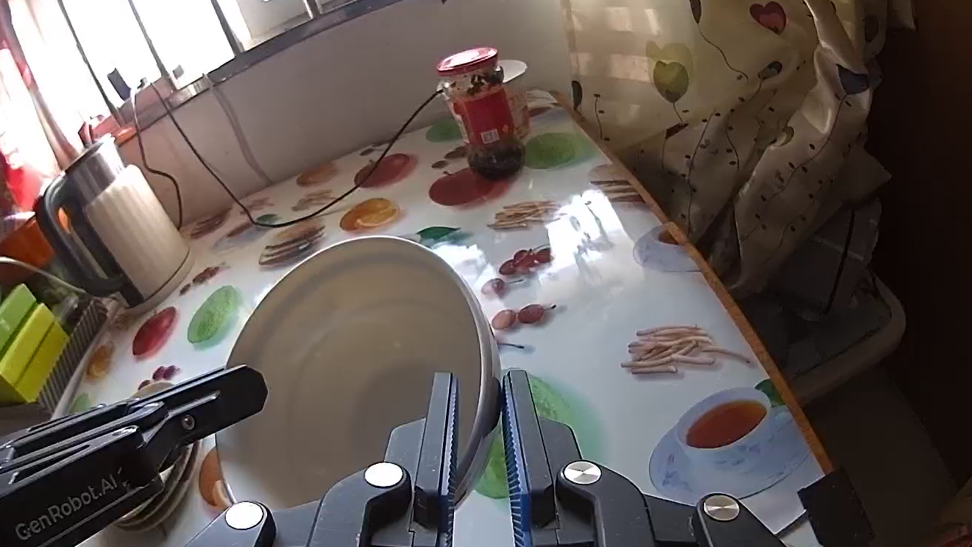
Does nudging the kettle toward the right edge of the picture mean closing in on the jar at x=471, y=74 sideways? yes
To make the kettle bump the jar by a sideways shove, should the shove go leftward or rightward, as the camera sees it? rightward
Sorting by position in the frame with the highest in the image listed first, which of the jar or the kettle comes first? the jar
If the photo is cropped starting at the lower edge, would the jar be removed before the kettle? no
